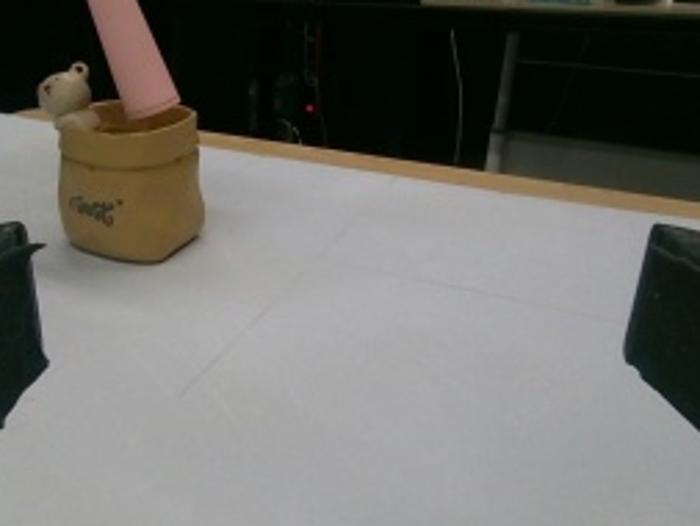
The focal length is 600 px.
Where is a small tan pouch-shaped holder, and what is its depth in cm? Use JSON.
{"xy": [128, 175], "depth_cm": 31.6}
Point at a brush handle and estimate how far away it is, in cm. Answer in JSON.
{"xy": [125, 53], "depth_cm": 31.5}
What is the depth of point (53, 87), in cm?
31.6
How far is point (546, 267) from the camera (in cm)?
32.7
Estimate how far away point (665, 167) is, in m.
1.492
